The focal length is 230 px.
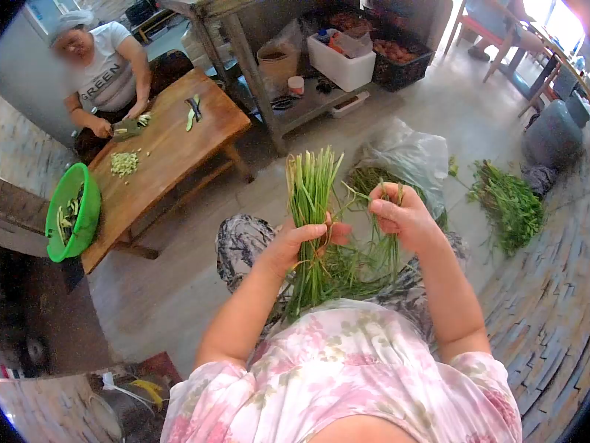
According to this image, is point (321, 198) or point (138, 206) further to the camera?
point (138, 206)

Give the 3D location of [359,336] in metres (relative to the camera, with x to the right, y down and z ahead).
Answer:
(0.096, 0.172, 0.299)

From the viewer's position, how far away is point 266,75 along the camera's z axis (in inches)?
32.79

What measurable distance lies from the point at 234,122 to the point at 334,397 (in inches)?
28.70

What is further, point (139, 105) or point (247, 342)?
point (139, 105)

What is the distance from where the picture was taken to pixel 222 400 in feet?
0.540

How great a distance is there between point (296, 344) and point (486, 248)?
1.034m

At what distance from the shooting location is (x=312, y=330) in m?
0.311

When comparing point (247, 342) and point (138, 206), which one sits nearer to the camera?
point (247, 342)

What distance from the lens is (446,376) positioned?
0.184 metres

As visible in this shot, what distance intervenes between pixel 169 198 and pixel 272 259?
0.577m

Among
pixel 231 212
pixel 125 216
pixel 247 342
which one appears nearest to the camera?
pixel 247 342

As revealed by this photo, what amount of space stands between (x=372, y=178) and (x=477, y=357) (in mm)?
772

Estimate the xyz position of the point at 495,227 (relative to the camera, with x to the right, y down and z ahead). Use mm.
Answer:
(964, 27, 772)

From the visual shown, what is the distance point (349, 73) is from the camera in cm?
79.5

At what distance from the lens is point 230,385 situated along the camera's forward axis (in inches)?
7.37

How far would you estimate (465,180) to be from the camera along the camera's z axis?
85.3cm

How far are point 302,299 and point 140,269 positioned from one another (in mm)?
1046

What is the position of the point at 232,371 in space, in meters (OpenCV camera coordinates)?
(-0.079, 0.191, 0.234)

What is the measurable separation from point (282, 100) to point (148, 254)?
0.975m

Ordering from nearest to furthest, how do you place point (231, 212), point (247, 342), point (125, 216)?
point (247, 342) < point (125, 216) < point (231, 212)

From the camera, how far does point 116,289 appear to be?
92.1 centimetres

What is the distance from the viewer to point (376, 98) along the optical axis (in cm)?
98.9
